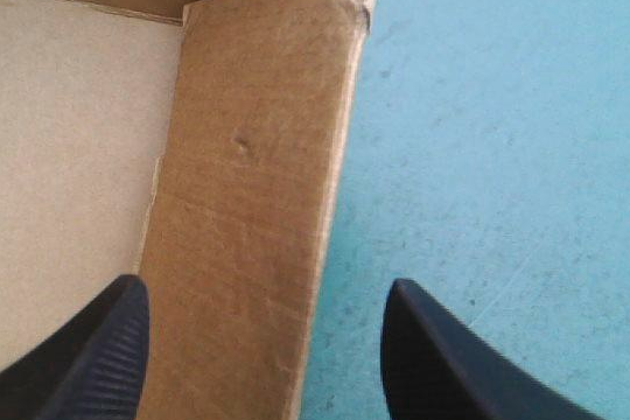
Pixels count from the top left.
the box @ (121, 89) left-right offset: 6.2 centimetres to the left
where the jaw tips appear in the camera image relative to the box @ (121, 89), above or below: below
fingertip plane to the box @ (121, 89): 14.7 centimetres
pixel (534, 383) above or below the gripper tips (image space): below
